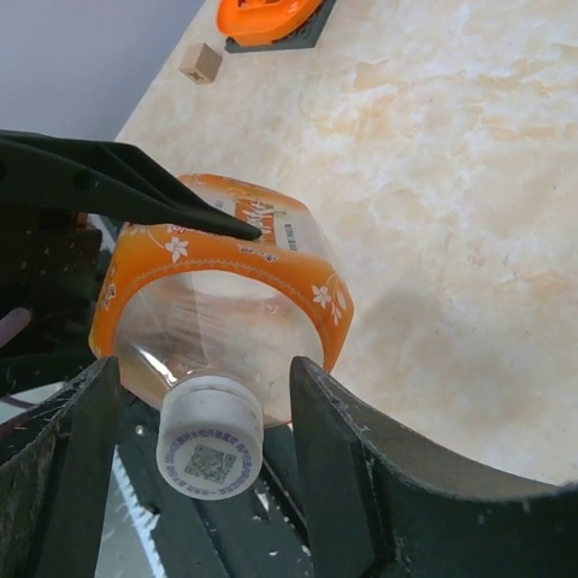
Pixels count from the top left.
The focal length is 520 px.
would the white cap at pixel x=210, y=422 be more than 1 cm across Yep.
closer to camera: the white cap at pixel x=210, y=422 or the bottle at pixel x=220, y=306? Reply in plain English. Should be the white cap.
